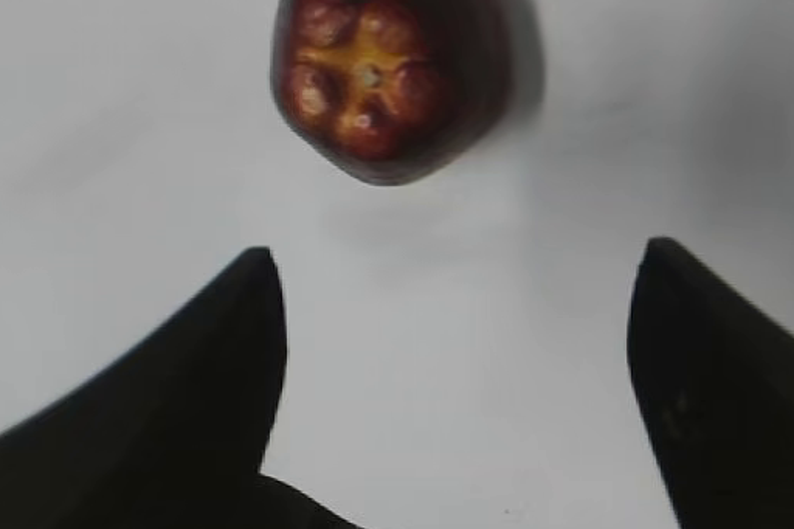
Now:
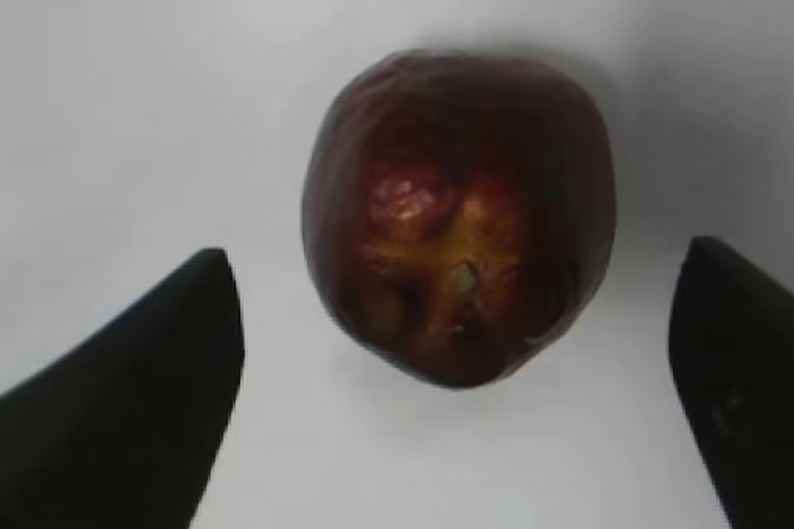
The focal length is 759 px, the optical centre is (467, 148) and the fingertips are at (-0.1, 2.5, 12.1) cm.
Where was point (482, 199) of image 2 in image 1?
[374, 13]
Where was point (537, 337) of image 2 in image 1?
[431, 130]
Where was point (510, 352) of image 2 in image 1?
[408, 133]
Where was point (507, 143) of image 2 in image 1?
out of view
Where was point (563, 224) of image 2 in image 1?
[440, 39]
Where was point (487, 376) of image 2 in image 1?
[392, 153]
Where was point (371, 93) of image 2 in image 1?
out of view
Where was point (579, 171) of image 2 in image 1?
[457, 9]
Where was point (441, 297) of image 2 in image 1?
[353, 90]
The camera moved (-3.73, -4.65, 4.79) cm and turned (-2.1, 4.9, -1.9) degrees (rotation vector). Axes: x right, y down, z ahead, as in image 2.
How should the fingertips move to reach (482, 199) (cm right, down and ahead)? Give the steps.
Same point in image 1: (374, 13)
Lens distortion: small
Corrected for the turn = (374, 13) rotated by (2.1, -4.9, 1.9) degrees = (311, -22)
Disparity in y = -22 − 199 = -221 px
Pixels from centre = -22 − 148 = -170 px
Depth = (focal length × move down − pixels from centre × move ahead) ÷ disparity = (759 × (-4.65) − (-170) × 4.79) ÷ (-221) = (-3529.35 − (-814.3)) ÷ (-221) = -2715.05 ÷ (-221) = 12.3 cm
Right of the camera = (x − centre x) × depth ÷ focal length = (482 − 467) × 12.3 ÷ 759 = 0.2 cm
Down from the camera = (y − centre y) × depth ÷ focal length = (199 − 148) × 12.3 ÷ 759 = 0.8 cm
From the fingertips = (right, down, depth) − fingertips = (0.2, 0.8, 12.3) − (-0.1, 2.5, 12.1) = (0.3, -1.7, 0.2) cm
Between the fingers? maybe
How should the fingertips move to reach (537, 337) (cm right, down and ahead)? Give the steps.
Same point in image 1: (431, 130)
Lens distortion: small
Corrected for the turn = (431, 130) rotated by (2.1, -4.9, 1.9) degrees = (367, 100)
Disparity in y = 100 − 337 = -237 px
Pixels from centre = 100 − 148 = -48 px
Depth = (focal length × move down − pixels from centre × move ahead) ÷ disparity = (759 × (-4.65) − (-48) × 4.79) ÷ (-237) = (-3529.35 − (-229.92)) ÷ (-237) = -3299.43 ÷ (-237) = 13.9 cm
Right of the camera = (x − centre x) × depth ÷ focal length = (537 − 467) × 13.9 ÷ 759 = 1.3 cm
Down from the camera = (y − centre y) × depth ÷ focal length = (337 − 148) × 13.9 ÷ 759 = 3.5 cm
From the fingertips = (right, down, depth) − fingertips = (1.3, 3.5, 13.9) − (-0.1, 2.5, 12.1) = (1.4, 1.0, 1.8) cm
Between the fingers? maybe
